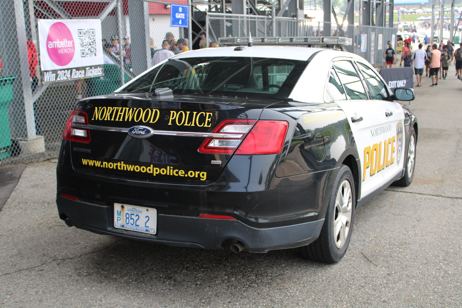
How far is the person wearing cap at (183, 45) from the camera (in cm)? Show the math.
Edge pixels: (180, 38), (184, 51)
Real size ≈ 31.8 cm
Size in the image = √((184 - 180)² + (51 - 38)²) = 14 px
Focal length ≈ 450 px
Distance from the camera = focal length × real size / size in the image = 450 × 31.8 / 14 = 1022.1 cm
